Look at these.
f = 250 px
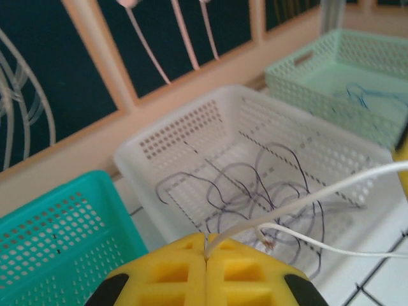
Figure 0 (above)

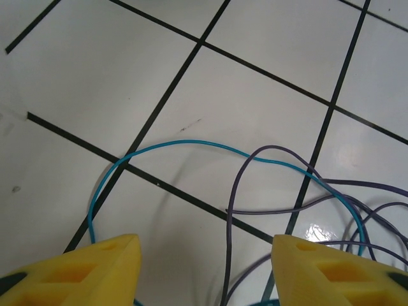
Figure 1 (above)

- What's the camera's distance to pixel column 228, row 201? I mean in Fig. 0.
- about 41.1 cm
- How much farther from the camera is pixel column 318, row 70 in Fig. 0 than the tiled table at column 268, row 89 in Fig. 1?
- 46.4 cm
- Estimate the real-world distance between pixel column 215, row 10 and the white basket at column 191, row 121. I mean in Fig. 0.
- about 23.5 cm
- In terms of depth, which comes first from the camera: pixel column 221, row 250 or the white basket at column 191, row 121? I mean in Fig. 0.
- pixel column 221, row 250
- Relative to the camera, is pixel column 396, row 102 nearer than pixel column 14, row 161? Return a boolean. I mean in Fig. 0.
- false
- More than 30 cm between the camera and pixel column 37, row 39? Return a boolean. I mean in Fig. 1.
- false
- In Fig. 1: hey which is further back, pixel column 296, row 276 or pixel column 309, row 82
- pixel column 309, row 82
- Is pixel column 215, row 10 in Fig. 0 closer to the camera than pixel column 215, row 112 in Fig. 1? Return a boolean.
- false
